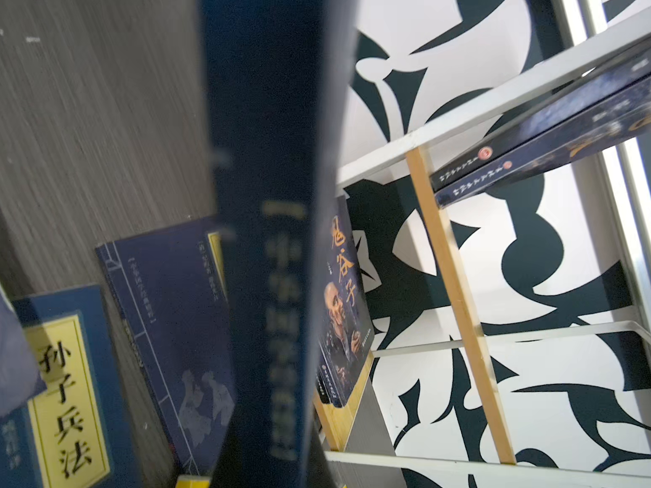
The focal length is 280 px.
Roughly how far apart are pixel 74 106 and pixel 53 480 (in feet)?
0.76

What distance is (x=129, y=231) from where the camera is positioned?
0.21 meters

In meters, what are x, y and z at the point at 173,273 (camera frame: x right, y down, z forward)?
(-0.128, 0.023, 0.221)

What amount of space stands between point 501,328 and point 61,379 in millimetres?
593

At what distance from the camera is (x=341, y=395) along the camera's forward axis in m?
0.32

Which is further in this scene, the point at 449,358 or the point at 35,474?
the point at 449,358

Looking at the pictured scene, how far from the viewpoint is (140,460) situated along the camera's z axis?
177 millimetres

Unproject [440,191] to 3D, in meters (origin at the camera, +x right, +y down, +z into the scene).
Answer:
(0.087, -0.038, 0.237)

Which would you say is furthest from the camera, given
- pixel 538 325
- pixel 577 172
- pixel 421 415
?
pixel 421 415

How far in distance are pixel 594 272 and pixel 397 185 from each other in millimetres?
297

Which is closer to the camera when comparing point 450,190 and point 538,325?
point 450,190

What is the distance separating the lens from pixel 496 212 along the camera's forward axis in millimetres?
490

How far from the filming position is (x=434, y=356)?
1.888ft

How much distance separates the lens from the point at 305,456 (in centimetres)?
5.8

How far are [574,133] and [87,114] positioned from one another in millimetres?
345

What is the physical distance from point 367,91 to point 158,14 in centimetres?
32.6

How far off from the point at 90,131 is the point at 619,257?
64.7 cm

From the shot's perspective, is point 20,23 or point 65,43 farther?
point 65,43

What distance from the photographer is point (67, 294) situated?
6.03 inches

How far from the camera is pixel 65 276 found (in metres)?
0.16

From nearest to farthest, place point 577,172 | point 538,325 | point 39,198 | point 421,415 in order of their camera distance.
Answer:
1. point 39,198
2. point 577,172
3. point 538,325
4. point 421,415

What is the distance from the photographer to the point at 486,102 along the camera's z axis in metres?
0.21

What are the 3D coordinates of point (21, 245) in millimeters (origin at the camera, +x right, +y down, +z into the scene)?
(-184, 1, 146)
